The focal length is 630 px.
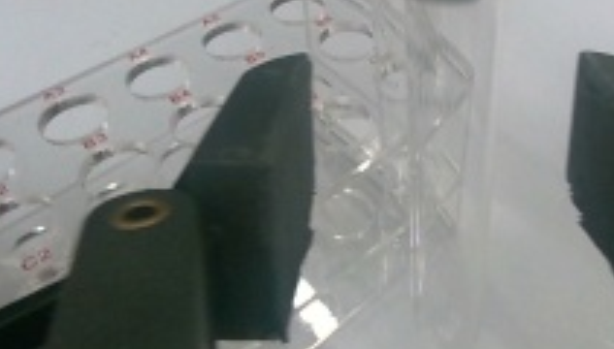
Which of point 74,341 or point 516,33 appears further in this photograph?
point 516,33

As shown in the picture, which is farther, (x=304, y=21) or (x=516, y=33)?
(x=516, y=33)

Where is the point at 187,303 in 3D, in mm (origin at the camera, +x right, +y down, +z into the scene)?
(-11, 12, 63)

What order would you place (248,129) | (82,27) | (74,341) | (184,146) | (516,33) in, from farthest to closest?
(82,27) > (516,33) > (184,146) > (248,129) > (74,341)

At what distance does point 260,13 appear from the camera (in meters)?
0.193

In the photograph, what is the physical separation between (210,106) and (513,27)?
0.587 feet

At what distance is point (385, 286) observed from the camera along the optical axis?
20.9cm

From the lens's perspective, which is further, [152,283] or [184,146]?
[184,146]

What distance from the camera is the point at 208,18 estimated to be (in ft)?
0.631

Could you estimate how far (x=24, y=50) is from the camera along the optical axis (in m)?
0.304

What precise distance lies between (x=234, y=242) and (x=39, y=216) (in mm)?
90

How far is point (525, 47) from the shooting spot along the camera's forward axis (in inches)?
11.00

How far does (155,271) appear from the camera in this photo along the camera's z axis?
6.7cm

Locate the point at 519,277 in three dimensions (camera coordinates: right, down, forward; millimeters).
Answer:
(70, 34, 206)

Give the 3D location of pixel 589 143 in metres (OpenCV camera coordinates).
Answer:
(0.044, -0.005, 0.095)

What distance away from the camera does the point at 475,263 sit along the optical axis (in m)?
0.211

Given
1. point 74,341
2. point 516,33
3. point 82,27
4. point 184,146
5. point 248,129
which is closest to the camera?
point 74,341

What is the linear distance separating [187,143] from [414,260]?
0.296ft

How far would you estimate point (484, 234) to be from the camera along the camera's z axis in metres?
0.218

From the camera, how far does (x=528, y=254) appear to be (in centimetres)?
21.1

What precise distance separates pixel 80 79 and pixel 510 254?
0.473 ft

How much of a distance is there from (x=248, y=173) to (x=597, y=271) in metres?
0.166
